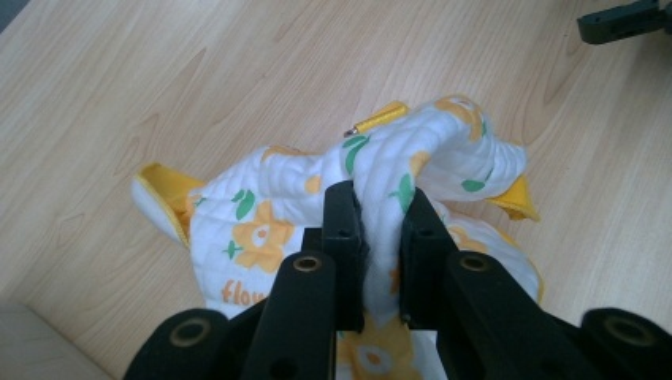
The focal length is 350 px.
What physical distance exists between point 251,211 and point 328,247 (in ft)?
0.32

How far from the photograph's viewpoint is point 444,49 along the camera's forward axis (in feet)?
0.93

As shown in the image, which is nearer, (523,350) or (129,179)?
(523,350)

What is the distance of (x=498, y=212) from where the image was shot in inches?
9.81

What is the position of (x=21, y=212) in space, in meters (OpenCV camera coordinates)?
(-0.255, 0.018, 0.276)

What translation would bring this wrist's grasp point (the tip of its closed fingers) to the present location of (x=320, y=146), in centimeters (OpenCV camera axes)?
(-2.2, -4.2, 15.7)

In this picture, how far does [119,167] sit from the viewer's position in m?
0.28

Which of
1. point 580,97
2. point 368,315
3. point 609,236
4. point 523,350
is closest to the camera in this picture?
point 523,350

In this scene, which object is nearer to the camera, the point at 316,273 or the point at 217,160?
the point at 316,273

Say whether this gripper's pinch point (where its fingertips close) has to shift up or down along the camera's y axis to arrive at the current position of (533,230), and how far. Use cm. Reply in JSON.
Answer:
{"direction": "down", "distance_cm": 2.1}

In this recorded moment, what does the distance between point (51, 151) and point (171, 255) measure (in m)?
0.14

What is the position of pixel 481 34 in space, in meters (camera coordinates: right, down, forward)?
(0.120, -0.130, 0.285)

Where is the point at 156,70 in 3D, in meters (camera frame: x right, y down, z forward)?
(-0.158, -0.105, 0.299)

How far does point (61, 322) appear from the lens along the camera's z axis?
25.3 cm

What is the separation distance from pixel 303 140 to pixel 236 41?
0.367 feet

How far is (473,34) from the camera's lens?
28.5 centimetres

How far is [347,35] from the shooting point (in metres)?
0.29

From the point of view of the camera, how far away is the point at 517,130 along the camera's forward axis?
263 mm

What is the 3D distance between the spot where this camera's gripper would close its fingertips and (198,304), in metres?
0.19

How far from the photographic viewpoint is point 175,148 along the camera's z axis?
280 mm

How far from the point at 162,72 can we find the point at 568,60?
33.8cm

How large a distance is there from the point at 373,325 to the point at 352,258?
0.02m

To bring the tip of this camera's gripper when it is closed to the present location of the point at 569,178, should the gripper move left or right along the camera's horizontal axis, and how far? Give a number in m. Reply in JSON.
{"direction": "right", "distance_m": 0.162}

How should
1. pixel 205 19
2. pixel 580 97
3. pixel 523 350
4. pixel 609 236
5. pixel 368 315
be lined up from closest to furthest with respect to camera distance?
pixel 523 350
pixel 368 315
pixel 609 236
pixel 580 97
pixel 205 19

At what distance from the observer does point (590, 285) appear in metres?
0.23

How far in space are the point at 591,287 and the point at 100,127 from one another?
1.303 ft

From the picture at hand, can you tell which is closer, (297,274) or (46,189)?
(297,274)
